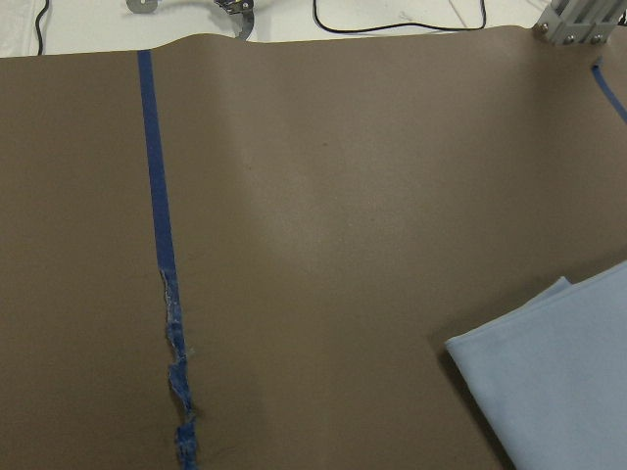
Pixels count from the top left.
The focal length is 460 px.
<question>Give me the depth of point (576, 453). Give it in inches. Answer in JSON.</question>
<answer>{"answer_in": 9.7}</answer>
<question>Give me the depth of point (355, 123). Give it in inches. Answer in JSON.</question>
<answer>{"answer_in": 13.9}</answer>
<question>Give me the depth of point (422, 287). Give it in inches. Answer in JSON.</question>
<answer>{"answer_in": 11.3}</answer>
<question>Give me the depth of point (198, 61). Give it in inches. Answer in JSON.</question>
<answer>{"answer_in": 14.3}</answer>
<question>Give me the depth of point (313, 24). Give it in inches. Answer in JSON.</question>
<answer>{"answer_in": 22.7}</answer>
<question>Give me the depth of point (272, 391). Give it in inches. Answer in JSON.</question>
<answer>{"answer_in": 9.6}</answer>
